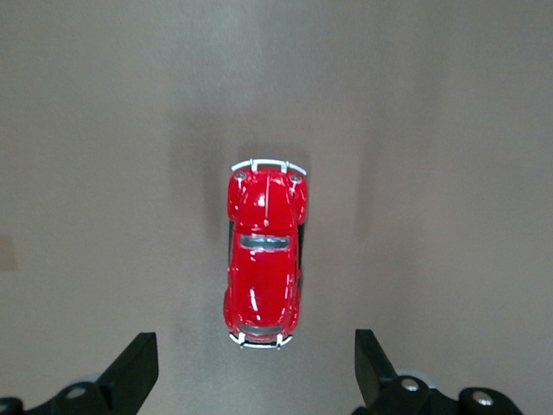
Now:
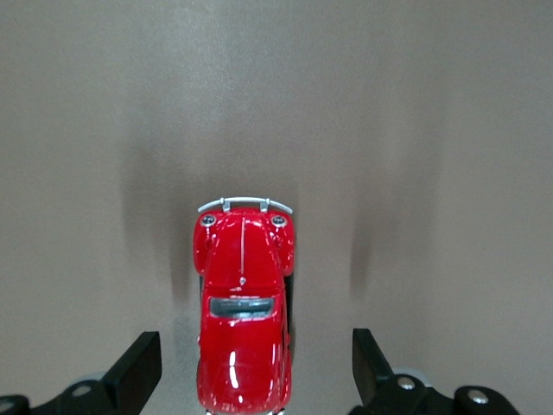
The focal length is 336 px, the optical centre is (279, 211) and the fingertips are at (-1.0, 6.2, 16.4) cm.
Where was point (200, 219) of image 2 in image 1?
[234, 174]
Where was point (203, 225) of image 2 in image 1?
[236, 179]
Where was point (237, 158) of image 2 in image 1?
[263, 129]
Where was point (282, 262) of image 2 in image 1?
[297, 212]
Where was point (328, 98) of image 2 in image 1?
[339, 83]
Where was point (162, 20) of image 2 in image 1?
[209, 16]
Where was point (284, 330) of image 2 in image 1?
[296, 265]
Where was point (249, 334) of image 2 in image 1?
[269, 263]
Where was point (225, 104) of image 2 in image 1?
[256, 85]
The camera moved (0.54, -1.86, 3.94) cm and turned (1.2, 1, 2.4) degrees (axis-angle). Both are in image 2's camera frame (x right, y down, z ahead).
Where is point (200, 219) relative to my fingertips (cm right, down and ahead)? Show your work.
In image 1: (234, 174)
Lens distortion: small
Corrected for the turn = (234, 174) rotated by (-1.2, -1, -2.4) degrees = (227, 183)
Parallax in y = 183 − 219 = -36 px
Pixels from centre = 183 − 211 = -28 px
Depth = (focal length × move down − pixels from centre × move ahead) ÷ parallax = (336 × (-1.86) − (-28) × 3.94) ÷ (-36) = (-624.96 − (-110.32)) ÷ (-36) = -514.64 ÷ (-36) = 14.3 cm
Right of the camera = (x − centre x) × depth ÷ focal length = (200 − 279) × 14.3 ÷ 336 = -3.4 cm
Down from the camera = (y − centre y) × depth ÷ focal length = (219 − 211) × 14.3 ÷ 336 = 0.3 cm
From the fingertips = (right, down, depth) − fingertips = (-3.4, 0.3, 14.3) − (-1.0, 6.2, 16.4) = (-2.4, -5.9, -2.1) cm
Would closing now pinch that exact spot? no
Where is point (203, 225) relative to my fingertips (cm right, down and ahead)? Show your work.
In image 1: (236, 179)
Lens distortion: small
Corrected for the turn = (236, 179) rotated by (-1.2, -1, -2.4) degrees = (229, 188)
Parallax in y = 188 − 225 = -37 px
Pixels from centre = 188 − 211 = -23 px
Depth = (focal length × move down − pixels from centre × move ahead) ÷ parallax = (336 × (-1.86) − (-23) × 3.94) ÷ (-37) = (-624.96 − (-90.62)) ÷ (-37) = -534.34 ÷ (-37) = 14.4 cm
Right of the camera = (x − centre x) × depth ÷ focal length = (203 − 279) × 14.4 ÷ 336 = -3.3 cm
Down from the camera = (y − centre y) × depth ÷ focal length = (225 − 211) × 14.4 ÷ 336 = 0.6 cm
From the fingertips = (right, down, depth) − fingertips = (-3.3, 0.6, 14.4) − (-1.0, 6.2, 16.4) = (-2.3, -5.6, -2.0) cm
Would closing now pinch that exact spot? no
